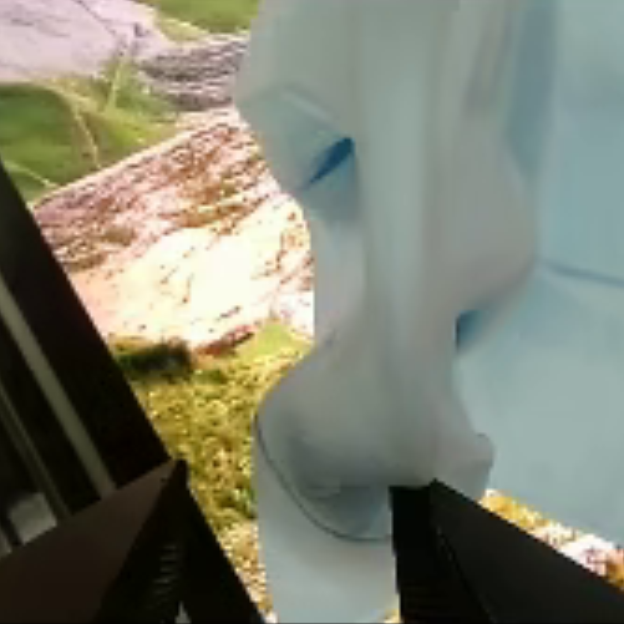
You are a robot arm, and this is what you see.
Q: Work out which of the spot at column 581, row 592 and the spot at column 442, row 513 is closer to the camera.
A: the spot at column 581, row 592
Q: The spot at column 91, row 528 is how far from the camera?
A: 13.1 centimetres
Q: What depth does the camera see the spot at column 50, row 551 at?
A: 12.3 centimetres
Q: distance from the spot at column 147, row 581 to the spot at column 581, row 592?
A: 7.2 centimetres
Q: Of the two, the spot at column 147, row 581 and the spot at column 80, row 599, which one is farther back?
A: the spot at column 147, row 581
